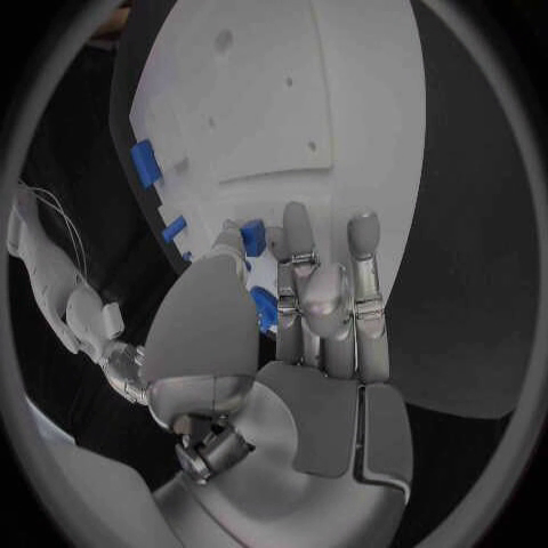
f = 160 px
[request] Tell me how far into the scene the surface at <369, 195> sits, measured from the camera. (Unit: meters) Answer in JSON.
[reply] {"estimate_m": 0.081}
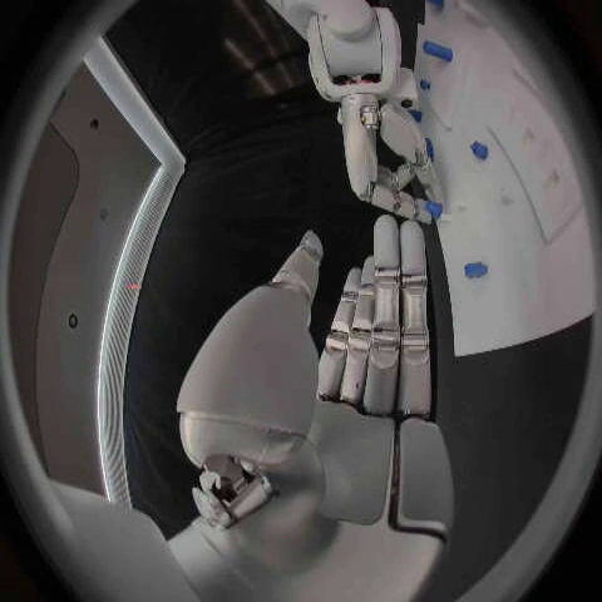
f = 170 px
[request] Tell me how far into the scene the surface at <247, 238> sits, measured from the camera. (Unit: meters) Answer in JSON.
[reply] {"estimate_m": 0.851}
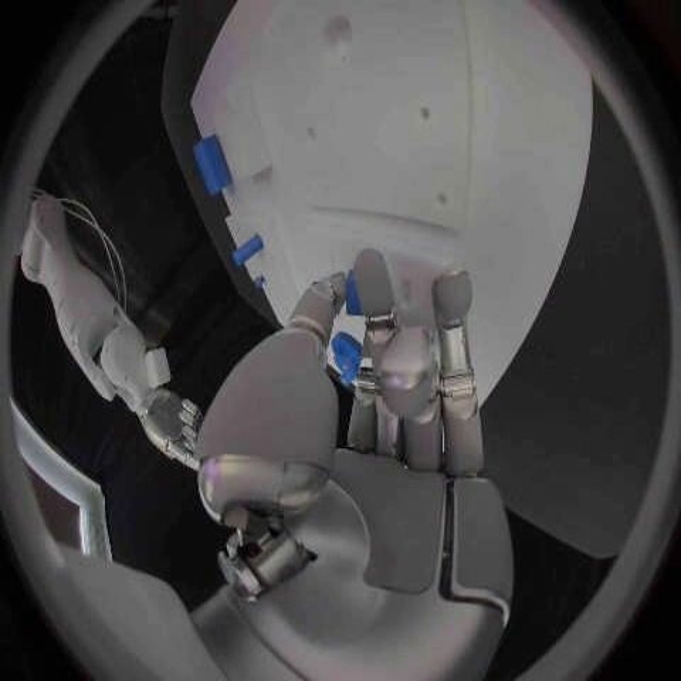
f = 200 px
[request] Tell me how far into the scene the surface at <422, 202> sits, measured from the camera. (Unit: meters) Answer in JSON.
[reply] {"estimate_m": 0.082}
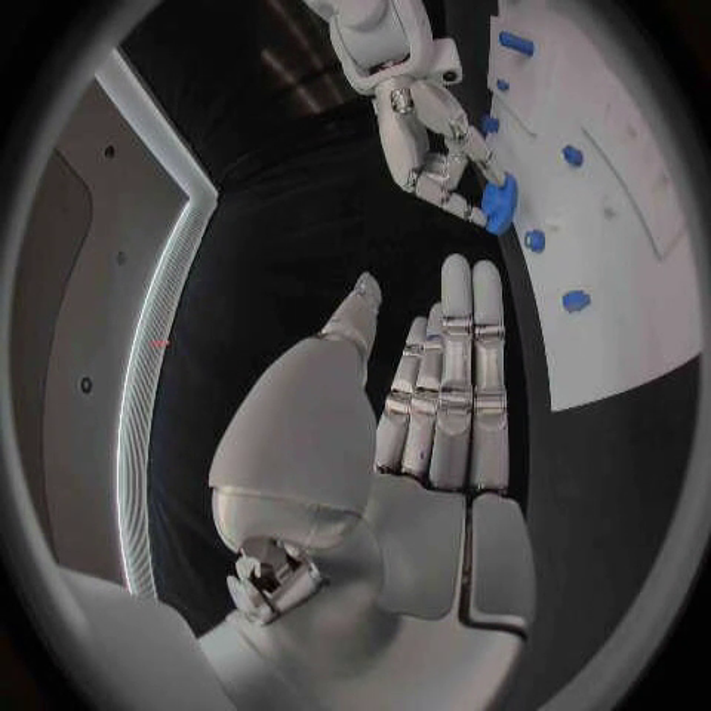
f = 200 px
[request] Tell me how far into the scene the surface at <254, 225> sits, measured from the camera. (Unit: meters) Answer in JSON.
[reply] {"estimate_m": 1.055}
